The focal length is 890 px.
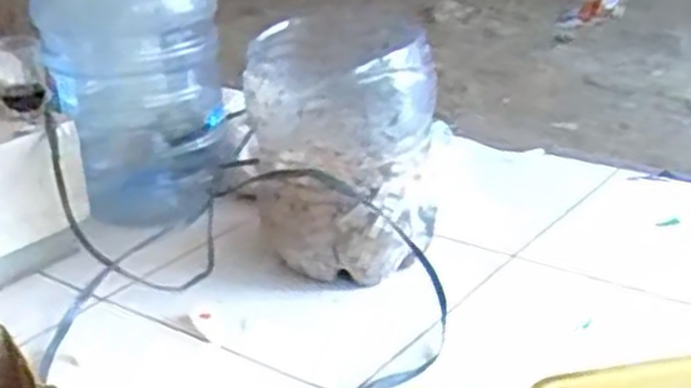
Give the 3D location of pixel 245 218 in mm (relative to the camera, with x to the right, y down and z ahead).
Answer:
(-153, 38, 1368)

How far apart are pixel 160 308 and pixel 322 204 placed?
0.811ft

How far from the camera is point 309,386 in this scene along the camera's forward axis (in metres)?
0.96

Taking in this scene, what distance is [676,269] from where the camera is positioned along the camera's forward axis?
1.17 meters

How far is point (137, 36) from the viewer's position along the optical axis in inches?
50.73

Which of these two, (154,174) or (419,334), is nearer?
(419,334)

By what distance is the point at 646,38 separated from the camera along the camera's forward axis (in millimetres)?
2542

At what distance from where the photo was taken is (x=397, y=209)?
1100 mm

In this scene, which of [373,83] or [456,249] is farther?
[456,249]

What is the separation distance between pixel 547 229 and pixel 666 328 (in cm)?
31.7

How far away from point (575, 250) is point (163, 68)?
655 mm

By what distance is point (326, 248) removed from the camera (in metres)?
1.13

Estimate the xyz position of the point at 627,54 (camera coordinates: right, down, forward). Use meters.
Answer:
(0.767, -0.375, 2.481)

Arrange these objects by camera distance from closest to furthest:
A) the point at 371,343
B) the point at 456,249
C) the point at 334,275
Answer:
the point at 371,343, the point at 334,275, the point at 456,249

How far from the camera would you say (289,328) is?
109.0 cm

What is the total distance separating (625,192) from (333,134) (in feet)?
1.77

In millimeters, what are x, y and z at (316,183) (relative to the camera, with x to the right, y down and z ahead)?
(-36, -12, 1095)

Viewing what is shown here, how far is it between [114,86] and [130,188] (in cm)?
15.4

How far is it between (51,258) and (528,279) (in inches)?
25.68

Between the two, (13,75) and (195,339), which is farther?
(13,75)

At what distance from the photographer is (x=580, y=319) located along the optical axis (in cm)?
106.8

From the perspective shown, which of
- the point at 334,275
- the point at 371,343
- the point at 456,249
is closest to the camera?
the point at 371,343

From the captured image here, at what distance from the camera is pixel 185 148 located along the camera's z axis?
1.38m
